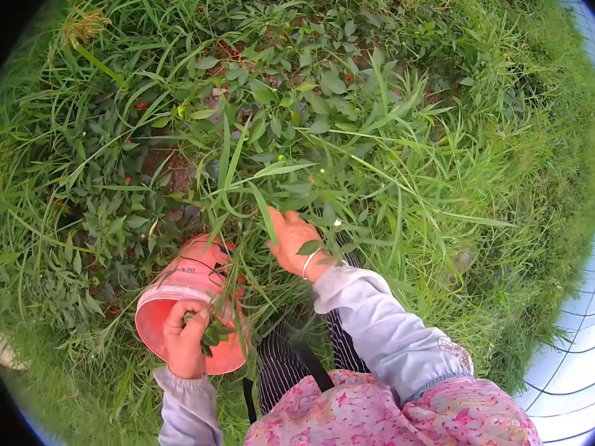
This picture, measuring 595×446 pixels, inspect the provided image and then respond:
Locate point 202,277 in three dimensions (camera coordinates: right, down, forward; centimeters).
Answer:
(-22.8, 13.0, 50.2)

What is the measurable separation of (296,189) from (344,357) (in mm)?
326

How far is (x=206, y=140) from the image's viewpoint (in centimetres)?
44.6

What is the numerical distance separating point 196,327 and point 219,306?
19.2cm

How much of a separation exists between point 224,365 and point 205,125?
1.990 ft

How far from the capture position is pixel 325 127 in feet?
1.250

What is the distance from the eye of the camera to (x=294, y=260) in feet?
1.101

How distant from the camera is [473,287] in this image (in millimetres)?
932

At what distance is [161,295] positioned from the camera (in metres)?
0.401

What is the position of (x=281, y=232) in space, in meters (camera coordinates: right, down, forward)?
(-0.025, 0.016, 0.358)

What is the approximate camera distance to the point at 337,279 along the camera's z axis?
0.292 meters

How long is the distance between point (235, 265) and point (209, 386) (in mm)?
305

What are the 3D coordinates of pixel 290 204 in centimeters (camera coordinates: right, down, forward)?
(-1.3, -3.2, 40.8)

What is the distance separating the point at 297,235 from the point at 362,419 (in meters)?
0.274

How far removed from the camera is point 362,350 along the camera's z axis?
0.917 ft

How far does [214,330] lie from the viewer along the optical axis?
28.6 cm

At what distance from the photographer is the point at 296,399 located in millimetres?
371
